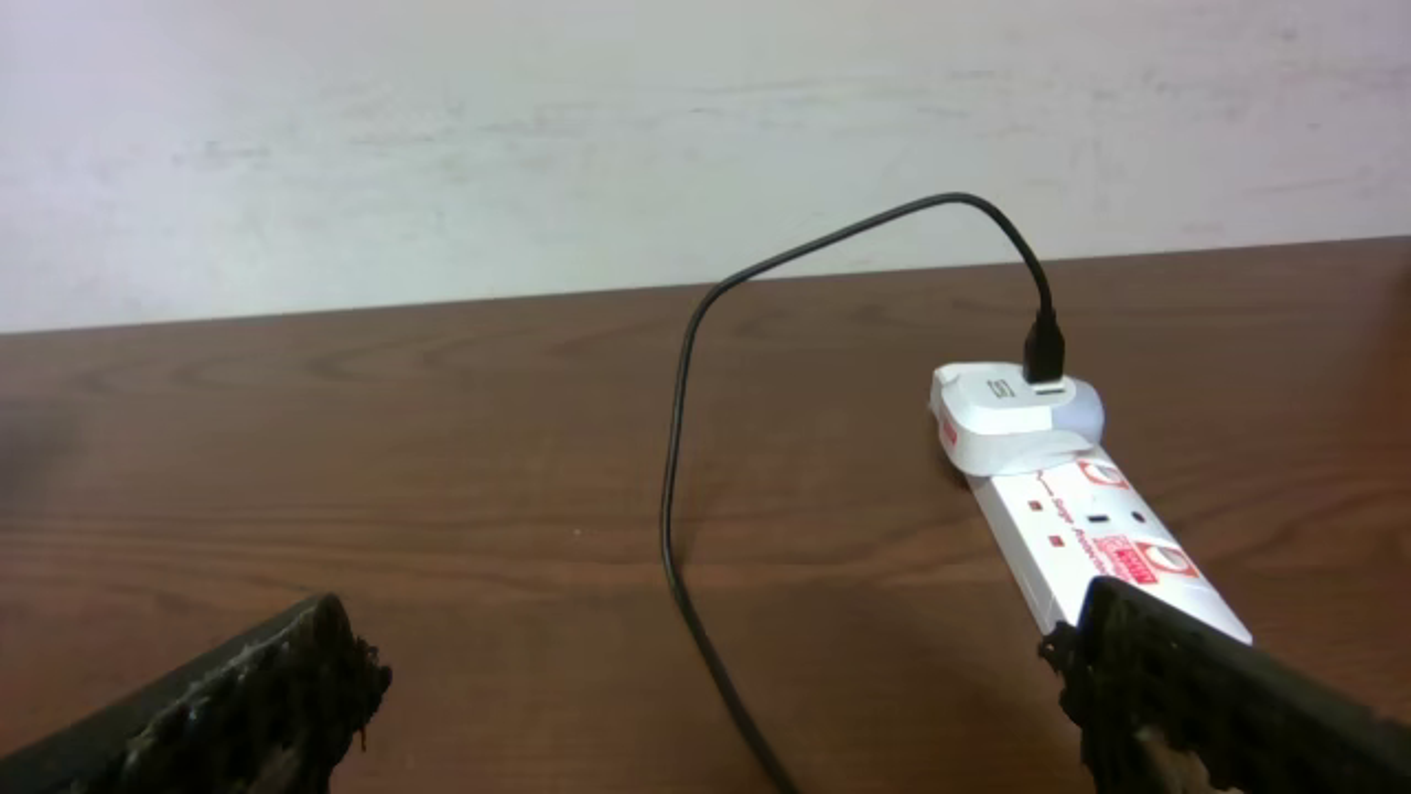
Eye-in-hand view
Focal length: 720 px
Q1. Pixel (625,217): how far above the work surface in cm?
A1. 6.3 cm

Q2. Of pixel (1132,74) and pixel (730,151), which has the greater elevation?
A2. Pixel (1132,74)

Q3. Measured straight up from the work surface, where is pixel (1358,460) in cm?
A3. 0.0 cm

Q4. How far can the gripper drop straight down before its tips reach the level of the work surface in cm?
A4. 16.5 cm

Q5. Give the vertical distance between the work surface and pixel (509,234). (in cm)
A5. 5.7 cm

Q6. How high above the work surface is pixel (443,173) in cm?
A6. 11.2 cm

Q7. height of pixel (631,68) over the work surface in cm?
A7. 17.6 cm

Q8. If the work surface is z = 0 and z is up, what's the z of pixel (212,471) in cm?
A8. 0.0 cm

